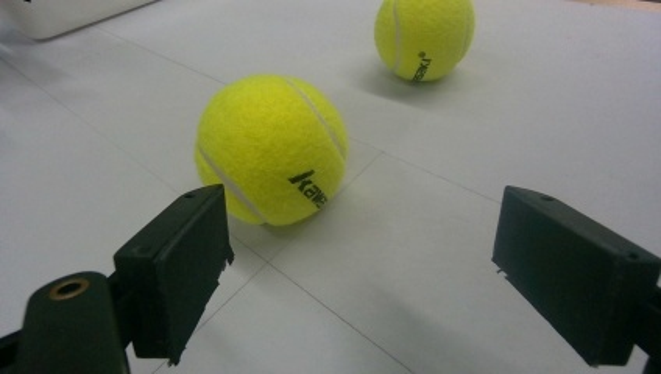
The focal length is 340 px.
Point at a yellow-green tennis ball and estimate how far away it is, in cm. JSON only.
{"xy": [423, 27], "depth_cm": 20.5}
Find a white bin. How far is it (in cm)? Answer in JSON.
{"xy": [44, 19], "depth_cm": 33.7}
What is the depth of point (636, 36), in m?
0.280
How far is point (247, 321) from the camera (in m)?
0.134
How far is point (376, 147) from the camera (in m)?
0.203
